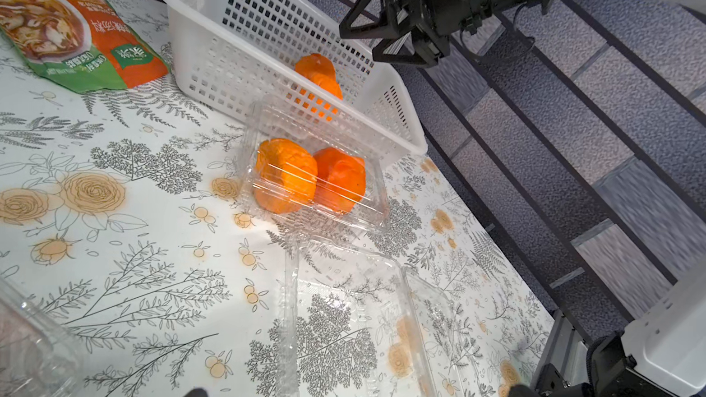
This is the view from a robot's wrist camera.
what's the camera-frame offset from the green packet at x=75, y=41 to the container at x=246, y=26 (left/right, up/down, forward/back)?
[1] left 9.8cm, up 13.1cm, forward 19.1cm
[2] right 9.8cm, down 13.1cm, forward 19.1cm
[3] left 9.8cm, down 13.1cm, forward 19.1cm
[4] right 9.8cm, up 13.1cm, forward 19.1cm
4
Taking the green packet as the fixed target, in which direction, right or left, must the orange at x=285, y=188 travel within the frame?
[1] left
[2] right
1
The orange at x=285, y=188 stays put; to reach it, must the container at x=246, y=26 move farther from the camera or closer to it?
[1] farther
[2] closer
2
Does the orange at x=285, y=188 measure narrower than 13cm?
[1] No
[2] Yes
2
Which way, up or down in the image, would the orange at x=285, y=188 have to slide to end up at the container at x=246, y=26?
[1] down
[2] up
2
